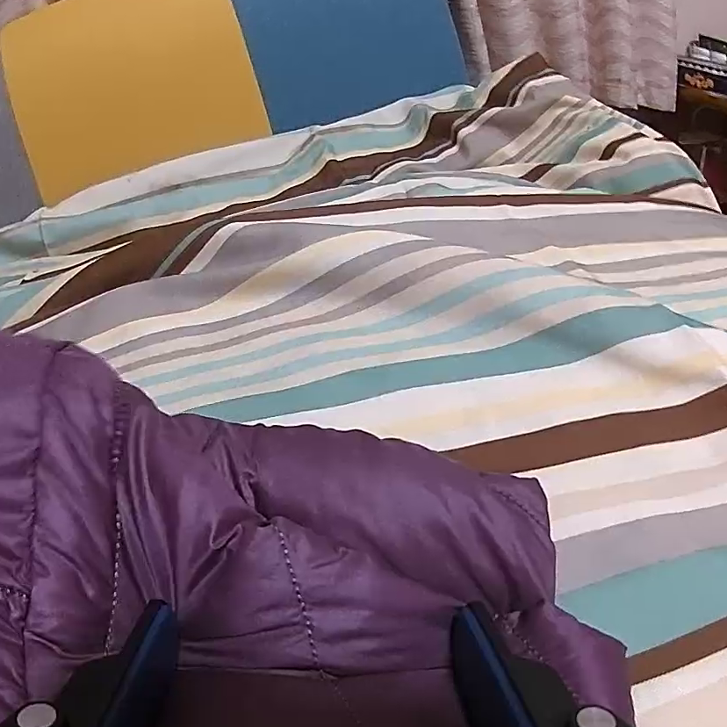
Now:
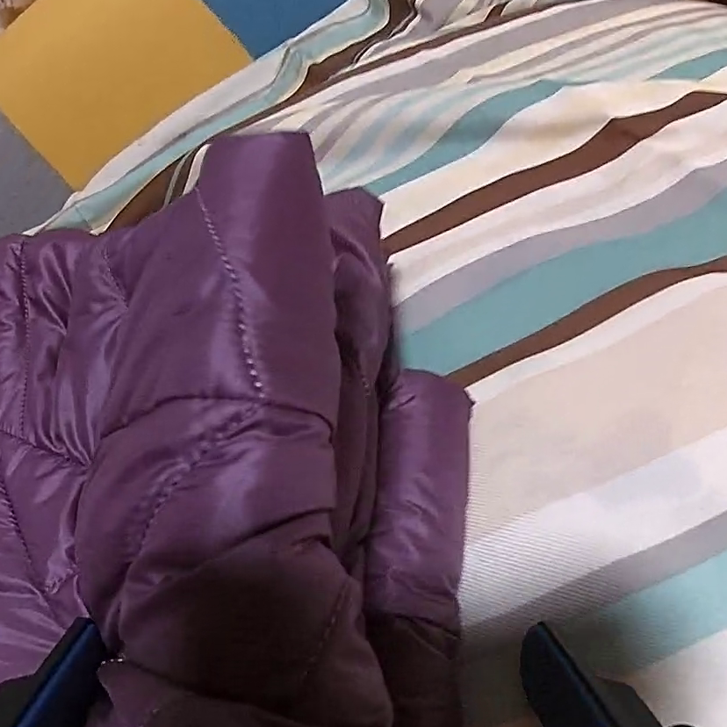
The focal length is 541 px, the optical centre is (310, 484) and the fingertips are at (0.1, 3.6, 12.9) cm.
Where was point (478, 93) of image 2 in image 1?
[588, 296]
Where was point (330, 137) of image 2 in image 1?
[403, 279]
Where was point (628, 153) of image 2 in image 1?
out of view
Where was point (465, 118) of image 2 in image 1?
[573, 322]
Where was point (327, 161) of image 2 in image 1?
[394, 303]
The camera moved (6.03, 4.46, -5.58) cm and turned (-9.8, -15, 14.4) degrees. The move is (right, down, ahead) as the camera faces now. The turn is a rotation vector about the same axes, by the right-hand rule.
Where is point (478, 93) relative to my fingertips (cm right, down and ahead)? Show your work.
In image 1: (588, 296)
Lens distortion: noticeable, but triangulation still works here
Corrected for the turn = (588, 296) rotated by (9.8, 15, -14.4) degrees = (750, 27)
Disparity in x = 750 - 478 = 272 px
Pixels from centre = 750 - 310 = 440 px
Depth = (focal length × move right - pixels from centre × move ahead) / disparity = (541 × 6.03 - 440 × (-5.58)) / 272 = (3262.23 - (-2455.2)) / 272 = 5717.43 / 272 = 21.0 cm
Right of the camera ≈ 8.4 cm
Down from the camera ≈ -19.6 cm
Offset = (right, down, depth) - fingertips = (8.4, -19.6, 21.0) - (0.1, 3.6, 12.9) = (8.3, -23.2, 8.1) cm
If I closed now, would that point be between the fingertips? no
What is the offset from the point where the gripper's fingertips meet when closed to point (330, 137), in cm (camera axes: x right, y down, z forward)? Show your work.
In image 1: (403, 279)
Lens distortion: noticeable, but triangulation still works here
Corrected for the turn = (403, 279) rotated by (9.8, 15, -14.4) degrees = (496, 104)
Disparity in x = 496 - 330 = 166 px
Pixels from centre = 496 - 310 = 186 px
Depth = (focal length × move right - pixels from centre × move ahead) / disparity = (541 × 6.03 - 186 × (-5.58)) / 166 = (3262.23 - (-1037.88)) / 166 = 4300.11 / 166 = 25.9 cm
Right of the camera ≈ 1.1 cm
Down from the camera ≈ -19.5 cm
Offset = (right, down, depth) - fingertips = (1.1, -19.5, 25.9) - (0.1, 3.6, 12.9) = (1.0, -23.1, 13.0) cm
If I closed now, would that point be between the fingertips? no
